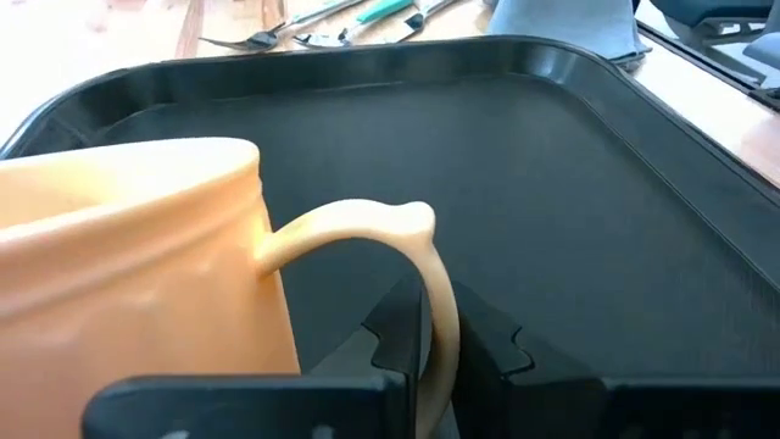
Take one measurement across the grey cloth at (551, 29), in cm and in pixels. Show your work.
True span ≈ 11.8 cm
Edges: (488, 29), (636, 29)
Span in pixels = 636 - 488 = 148 px
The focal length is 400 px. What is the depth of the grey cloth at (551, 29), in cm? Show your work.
Depth = focal length × true span / span in pixels = 400 × 11.8 / 148 = 31.9 cm
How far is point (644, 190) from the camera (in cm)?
22.7
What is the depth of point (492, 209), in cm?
21.4
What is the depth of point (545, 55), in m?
0.296
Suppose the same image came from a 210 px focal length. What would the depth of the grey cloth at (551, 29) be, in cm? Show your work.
Depth = focal length × true span / span in pixels = 210 × 11.8 / 148 = 16.7 cm
